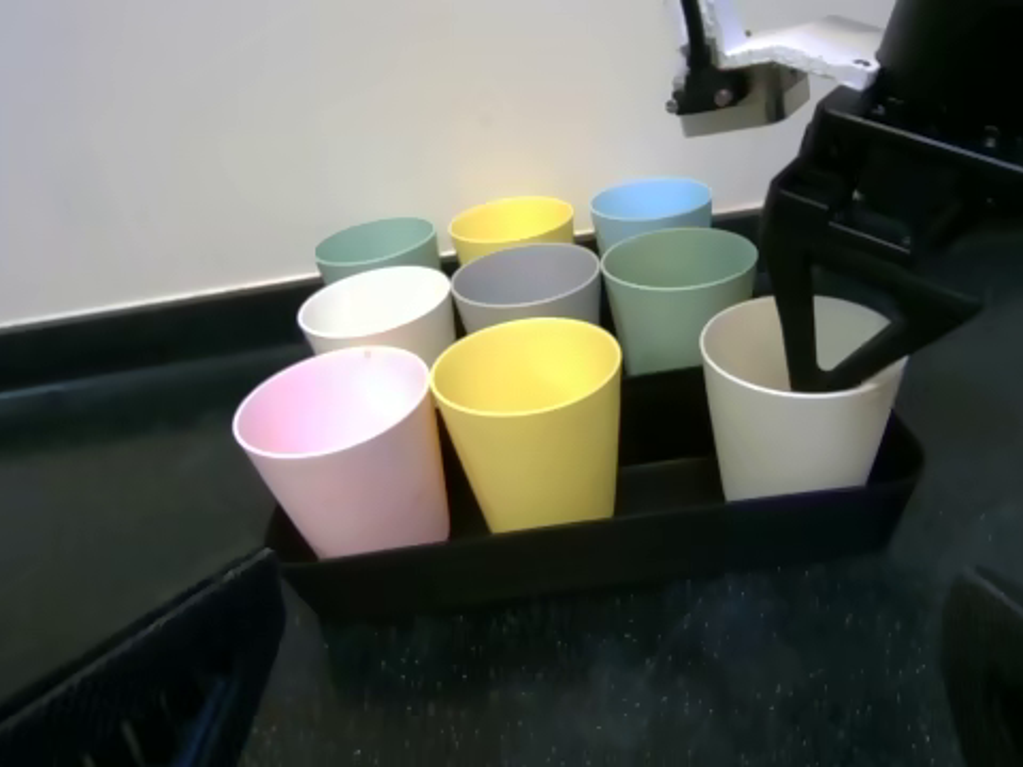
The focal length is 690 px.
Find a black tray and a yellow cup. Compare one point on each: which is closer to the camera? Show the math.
Black tray: pixel (680, 533), depth ~ 28.0 cm
Yellow cup: pixel (529, 373), depth ~ 31.5 cm
Depths: 28.0 < 31.5
Closer: black tray
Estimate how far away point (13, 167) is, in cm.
47.9
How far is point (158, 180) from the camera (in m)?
0.496
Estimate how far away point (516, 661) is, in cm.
26.7
